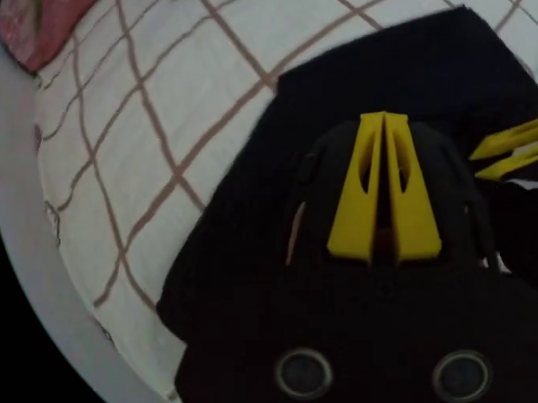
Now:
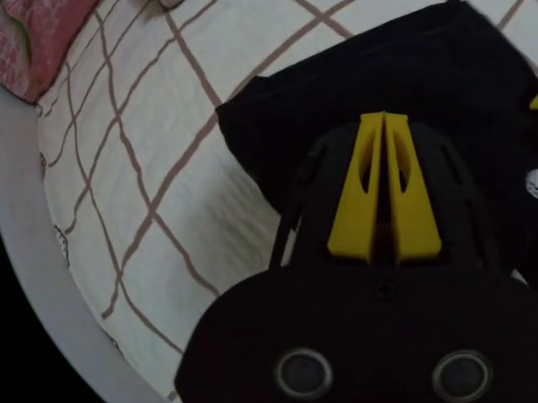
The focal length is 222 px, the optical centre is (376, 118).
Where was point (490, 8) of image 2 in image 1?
[489, 16]
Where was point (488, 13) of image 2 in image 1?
[488, 20]
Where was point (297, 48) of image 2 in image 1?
[336, 33]
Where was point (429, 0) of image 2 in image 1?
[441, 6]
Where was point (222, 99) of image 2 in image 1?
[267, 70]
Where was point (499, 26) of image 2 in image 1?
[496, 31]
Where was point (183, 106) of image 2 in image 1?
[222, 74]
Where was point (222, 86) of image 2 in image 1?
[266, 58]
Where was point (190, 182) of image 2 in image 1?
[225, 143]
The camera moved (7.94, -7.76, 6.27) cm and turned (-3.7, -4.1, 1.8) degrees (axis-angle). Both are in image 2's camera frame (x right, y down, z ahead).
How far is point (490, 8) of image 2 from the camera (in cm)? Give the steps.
Same point in image 1: (489, 16)
Lens distortion: too large to triangulate
Estimated depth ≈ 43.0 cm
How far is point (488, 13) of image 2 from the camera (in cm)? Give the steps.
Same point in image 1: (488, 20)
Lens distortion: too large to triangulate
Estimated depth ≈ 42.4 cm
